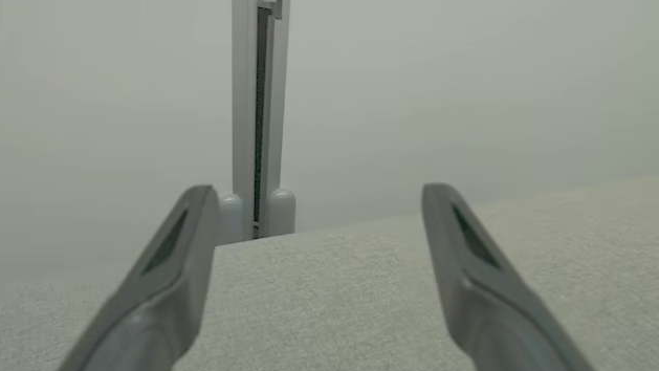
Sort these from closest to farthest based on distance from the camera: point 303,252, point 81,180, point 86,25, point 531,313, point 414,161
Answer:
point 531,313 < point 303,252 < point 86,25 < point 81,180 < point 414,161

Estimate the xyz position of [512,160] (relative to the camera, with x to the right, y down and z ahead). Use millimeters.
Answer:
(305, -41, 854)

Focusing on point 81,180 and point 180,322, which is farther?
point 81,180

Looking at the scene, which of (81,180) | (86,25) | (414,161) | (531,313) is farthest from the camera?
(414,161)

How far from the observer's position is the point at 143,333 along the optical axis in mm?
73

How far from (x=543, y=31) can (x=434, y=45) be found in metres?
0.193

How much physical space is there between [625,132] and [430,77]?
467mm

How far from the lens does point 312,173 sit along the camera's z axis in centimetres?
71.4

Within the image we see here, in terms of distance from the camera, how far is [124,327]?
0.072 m

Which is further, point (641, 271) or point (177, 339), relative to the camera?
point (641, 271)

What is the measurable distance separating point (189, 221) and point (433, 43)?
658 millimetres

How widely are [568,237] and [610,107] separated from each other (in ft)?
1.977

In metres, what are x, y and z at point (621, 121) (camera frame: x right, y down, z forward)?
(0.530, -0.117, 0.918)

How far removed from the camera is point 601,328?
0.990 feet

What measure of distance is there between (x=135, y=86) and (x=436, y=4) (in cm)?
39.5

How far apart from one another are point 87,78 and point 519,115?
24.56 inches

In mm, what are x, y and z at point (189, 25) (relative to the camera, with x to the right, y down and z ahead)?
(-156, -177, 562)

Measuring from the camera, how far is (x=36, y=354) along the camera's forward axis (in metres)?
0.253

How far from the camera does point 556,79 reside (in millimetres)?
813

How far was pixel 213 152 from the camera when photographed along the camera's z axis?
64.1 centimetres

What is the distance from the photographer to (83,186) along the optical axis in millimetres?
592

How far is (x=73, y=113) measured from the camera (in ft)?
1.814
